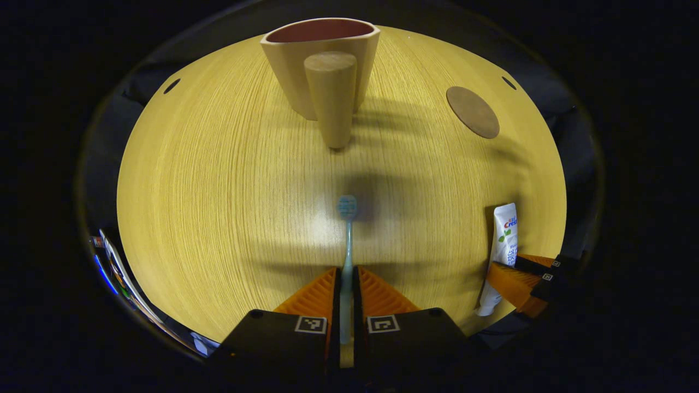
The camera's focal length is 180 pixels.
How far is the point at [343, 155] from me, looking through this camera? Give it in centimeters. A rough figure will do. 17 cm
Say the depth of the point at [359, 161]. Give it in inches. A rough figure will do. 7 in
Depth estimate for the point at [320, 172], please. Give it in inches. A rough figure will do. 7 in
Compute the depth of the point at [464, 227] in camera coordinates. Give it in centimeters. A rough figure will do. 17 cm
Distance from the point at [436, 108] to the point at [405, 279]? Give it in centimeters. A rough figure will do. 24 cm
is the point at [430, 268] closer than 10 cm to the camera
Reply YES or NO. NO
